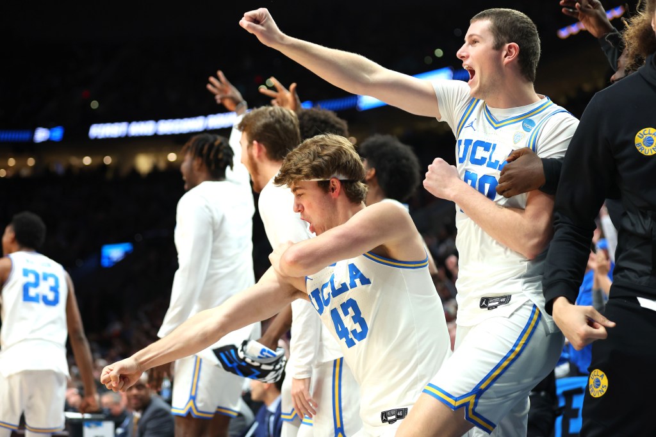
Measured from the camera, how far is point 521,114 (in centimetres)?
293

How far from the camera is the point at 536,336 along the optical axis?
2.62 metres

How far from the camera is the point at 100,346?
17.3m

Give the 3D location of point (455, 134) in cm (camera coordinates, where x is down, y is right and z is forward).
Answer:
(-37, 56, 322)

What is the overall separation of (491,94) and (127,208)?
22032mm

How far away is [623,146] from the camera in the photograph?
2.15 m

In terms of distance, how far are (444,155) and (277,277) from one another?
51.9ft

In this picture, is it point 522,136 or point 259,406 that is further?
point 259,406

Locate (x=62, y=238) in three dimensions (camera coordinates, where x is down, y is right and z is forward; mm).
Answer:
(612, -8057, 22172)

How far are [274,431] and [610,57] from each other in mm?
3880

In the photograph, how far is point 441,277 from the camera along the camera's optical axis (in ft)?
31.8

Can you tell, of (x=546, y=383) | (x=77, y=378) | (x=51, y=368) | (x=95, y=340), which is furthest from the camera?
(x=95, y=340)

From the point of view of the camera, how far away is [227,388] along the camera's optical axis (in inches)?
185

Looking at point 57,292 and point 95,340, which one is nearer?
point 57,292

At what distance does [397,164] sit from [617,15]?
1060cm

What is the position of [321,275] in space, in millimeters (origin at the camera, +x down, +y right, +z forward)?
(235, -25, 3025)

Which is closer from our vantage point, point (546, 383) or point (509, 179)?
point (509, 179)

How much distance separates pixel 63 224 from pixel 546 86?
49.0 ft

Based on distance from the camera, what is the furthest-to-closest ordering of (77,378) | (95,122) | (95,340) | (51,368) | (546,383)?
(95,122) → (95,340) → (77,378) → (51,368) → (546,383)

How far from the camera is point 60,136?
80.5ft

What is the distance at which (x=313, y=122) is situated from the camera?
4363 mm

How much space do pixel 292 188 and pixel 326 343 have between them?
3.37 ft

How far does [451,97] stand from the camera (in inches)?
126
